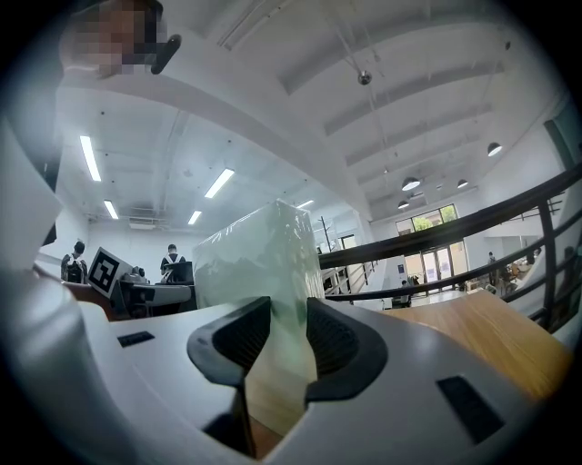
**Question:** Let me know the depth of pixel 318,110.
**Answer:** approx. 226.8 centimetres

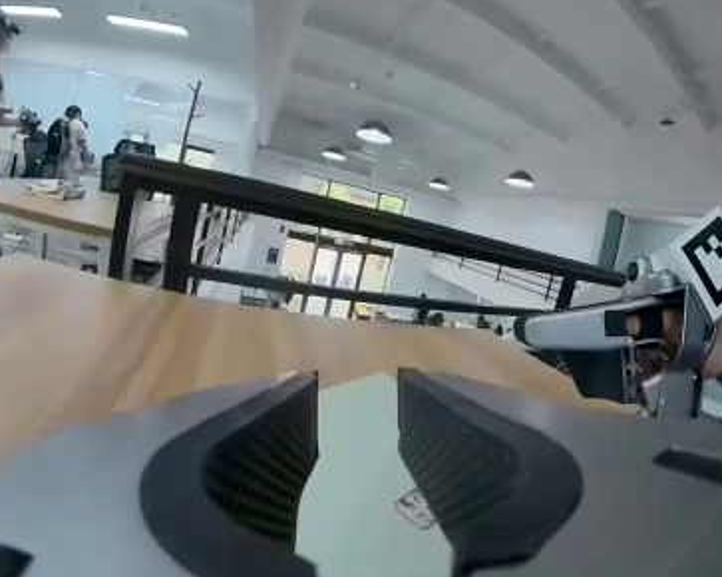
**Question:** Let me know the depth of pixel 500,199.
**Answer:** approx. 661.1 centimetres

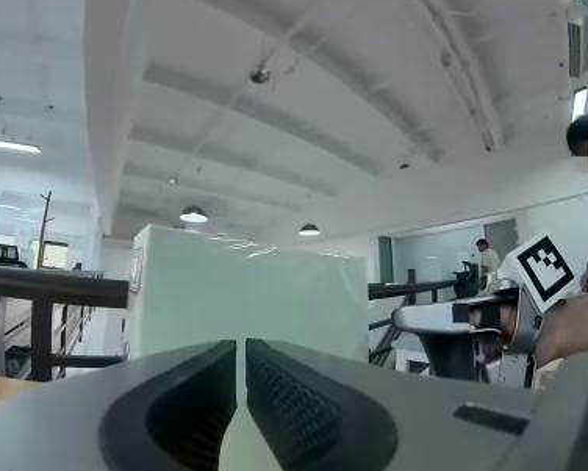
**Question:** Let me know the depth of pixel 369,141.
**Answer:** approx. 465.2 centimetres

